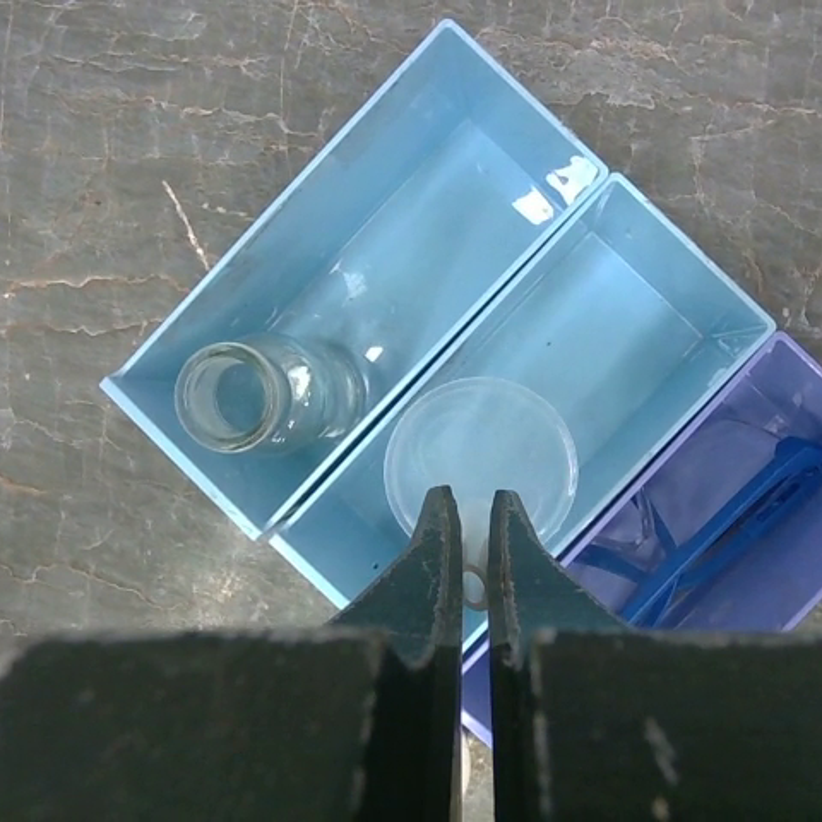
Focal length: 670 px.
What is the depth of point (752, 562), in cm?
27.0
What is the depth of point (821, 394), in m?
0.232
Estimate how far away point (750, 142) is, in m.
0.284
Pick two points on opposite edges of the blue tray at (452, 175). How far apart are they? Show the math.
Physical span ≈ 16.6 cm
Opposite edges: (179, 467), (528, 95)
Apparent span = √((528 - 179)² + (467 - 95)²) = 510 px
